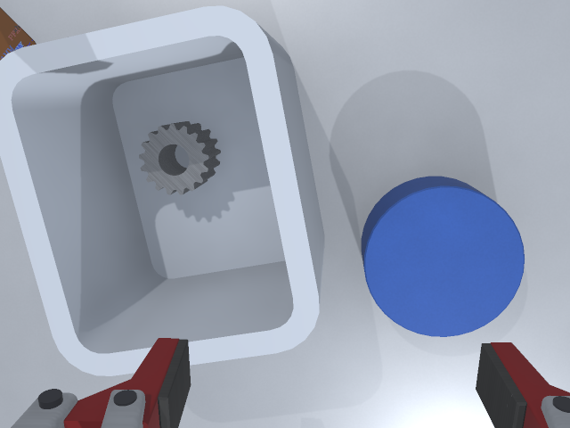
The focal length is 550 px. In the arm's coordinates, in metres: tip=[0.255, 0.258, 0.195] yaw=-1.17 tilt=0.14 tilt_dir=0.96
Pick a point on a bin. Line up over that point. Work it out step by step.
Bin: at (145, 239)
Where the gripper would land: (334, 256)
Gap right in the picture: about -0.080 m
Gap up in the picture: about 0.006 m
Picture right, in the arm's axes = (cos(yaw), sin(yaw)) = (cos(-1.17), sin(-1.17)) = (0.390, -0.921)
Picture up, in the arm's axes = (-sin(yaw), cos(yaw)) = (0.921, 0.390)
Move = gap right * picture right + gap up * picture up = -0.080 * (0.390, -0.921) + 0.006 * (0.921, 0.390) = (-0.026, 0.076) m
New position = tip + move = (0.255, 0.258) + (-0.026, 0.076) = (0.229, 0.334) m
Length of the move = sqrt((-0.026)^2 + 0.076^2) = 0.080 m
Lined up before the move (within 0.02 m)? 0.080 >= 0.02, so no
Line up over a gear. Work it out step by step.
Gear: at (167, 162)
Where the gripper would land: (334, 256)
Gap right in the picture: about -0.066 m
Gap up in the picture: about 0.040 m
Picture right, in the arm's axes = (cos(yaw), sin(yaw)) = (cos(-1.17), sin(-1.17)) = (0.390, -0.921)
Picture up, in the arm's axes = (-sin(yaw), cos(yaw)) = (0.921, 0.390)
Move = gap right * picture right + gap up * picture up = -0.066 * (0.390, -0.921) + 0.040 * (0.921, 0.390) = (0.011, 0.076) m
New position = tip + move = (0.255, 0.258) + (0.011, 0.076) = (0.266, 0.334) m
Length of the move = sqrt(0.011^2 + 0.076^2) = 0.077 m
Lined up before the move (within 0.02 m)? 0.077 >= 0.02, so no
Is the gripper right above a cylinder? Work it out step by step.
Cylinder: at (441, 257)
Where the gripper would land: (334, 256)
Gap right in the picture: about 0.038 m
Gap up in the picture: about 0.009 m
Picture right, in the arm's axes = (cos(yaw), sin(yaw)) = (cos(-1.17), sin(-1.17)) = (0.390, -0.921)
Picture up, in the arm's axes = (-sin(yaw), cos(yaw)) = (0.921, 0.390)
Move = gap right * picture right + gap up * picture up = 0.038 * (0.390, -0.921) + 0.009 * (0.921, 0.390) = (0.023, -0.031) m
New position = tip + move = (0.255, 0.258) + (0.023, -0.031) = (0.278, 0.227) m
Length of the move = sqrt(0.023^2 + (-0.031)^2) = 0.039 m
Lined up (within 0.02 m)? 0.039 >= 0.02, so no
